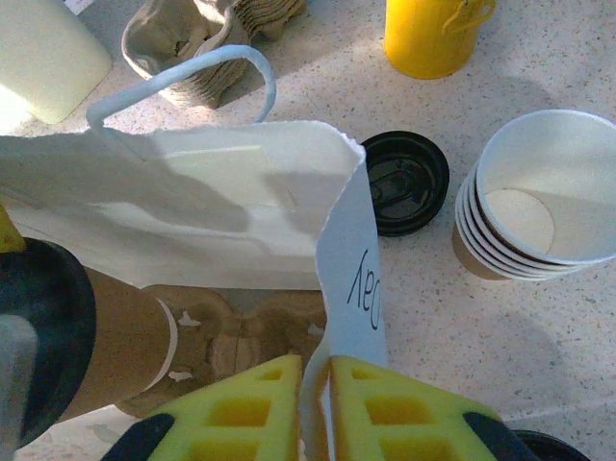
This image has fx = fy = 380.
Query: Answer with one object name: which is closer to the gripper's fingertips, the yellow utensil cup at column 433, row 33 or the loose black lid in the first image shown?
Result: the loose black lid
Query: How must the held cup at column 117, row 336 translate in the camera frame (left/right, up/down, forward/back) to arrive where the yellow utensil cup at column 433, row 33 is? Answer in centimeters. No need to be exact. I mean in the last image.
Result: right: 20 centimeters; up: 22 centimeters; forward: 15 centimeters
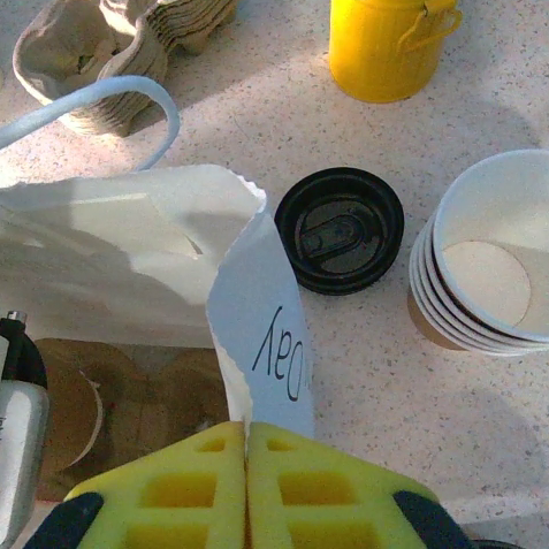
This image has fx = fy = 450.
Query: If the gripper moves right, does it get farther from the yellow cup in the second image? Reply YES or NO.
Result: NO
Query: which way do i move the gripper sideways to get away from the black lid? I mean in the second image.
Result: left
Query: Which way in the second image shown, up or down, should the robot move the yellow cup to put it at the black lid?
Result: down
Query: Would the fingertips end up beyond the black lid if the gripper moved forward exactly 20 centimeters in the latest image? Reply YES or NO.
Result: NO
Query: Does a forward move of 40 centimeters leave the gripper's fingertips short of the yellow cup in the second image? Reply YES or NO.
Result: NO
